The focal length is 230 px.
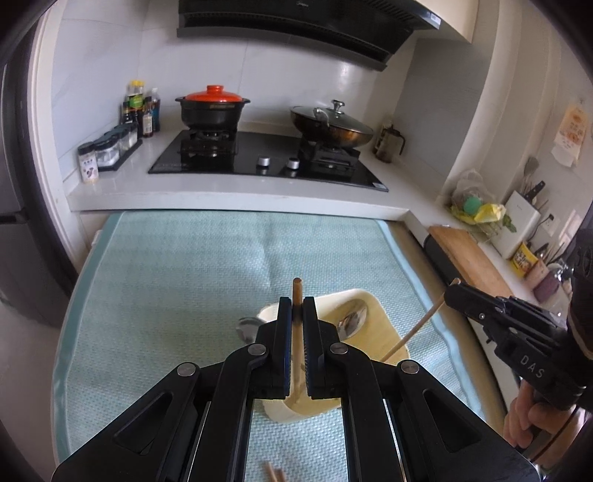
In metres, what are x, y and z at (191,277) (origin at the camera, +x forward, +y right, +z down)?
(0.395, -0.195, 0.059)

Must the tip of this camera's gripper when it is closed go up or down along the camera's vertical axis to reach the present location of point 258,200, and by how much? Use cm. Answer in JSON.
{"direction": "up", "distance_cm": 14.5}

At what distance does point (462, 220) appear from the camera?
0.723 meters

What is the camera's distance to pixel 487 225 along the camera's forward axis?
64.9 centimetres

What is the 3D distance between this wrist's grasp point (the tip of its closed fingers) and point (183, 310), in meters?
0.295

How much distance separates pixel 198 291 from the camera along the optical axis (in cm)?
38.0

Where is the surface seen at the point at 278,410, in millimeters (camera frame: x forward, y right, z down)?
(201, -18, 179)

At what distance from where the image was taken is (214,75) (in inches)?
29.05

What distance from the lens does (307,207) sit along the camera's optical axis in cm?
59.5

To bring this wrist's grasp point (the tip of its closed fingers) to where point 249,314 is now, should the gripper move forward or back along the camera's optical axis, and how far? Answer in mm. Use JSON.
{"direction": "forward", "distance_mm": 243}

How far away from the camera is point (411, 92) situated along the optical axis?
83.6 centimetres

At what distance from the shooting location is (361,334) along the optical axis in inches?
11.58

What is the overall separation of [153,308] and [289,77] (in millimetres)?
1004

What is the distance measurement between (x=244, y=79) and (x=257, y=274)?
0.861m

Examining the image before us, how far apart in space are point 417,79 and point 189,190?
112.4 cm

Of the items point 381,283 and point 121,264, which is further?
point 381,283

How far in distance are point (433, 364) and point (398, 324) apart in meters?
0.119

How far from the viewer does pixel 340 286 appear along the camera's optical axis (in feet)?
1.517

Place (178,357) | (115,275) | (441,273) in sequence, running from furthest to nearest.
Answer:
(441,273)
(115,275)
(178,357)

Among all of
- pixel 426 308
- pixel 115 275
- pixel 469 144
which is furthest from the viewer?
pixel 469 144

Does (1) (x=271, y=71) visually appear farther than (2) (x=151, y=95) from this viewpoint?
Yes

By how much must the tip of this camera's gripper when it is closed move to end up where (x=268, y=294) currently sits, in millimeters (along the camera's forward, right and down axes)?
(283, -48, 54)

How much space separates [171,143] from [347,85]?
821mm

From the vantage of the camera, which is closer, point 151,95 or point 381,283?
point 381,283

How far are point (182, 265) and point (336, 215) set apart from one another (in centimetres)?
42.4

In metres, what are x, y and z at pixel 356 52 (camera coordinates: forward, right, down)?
(0.680, 0.257, -0.809)

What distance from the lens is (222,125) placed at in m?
0.642
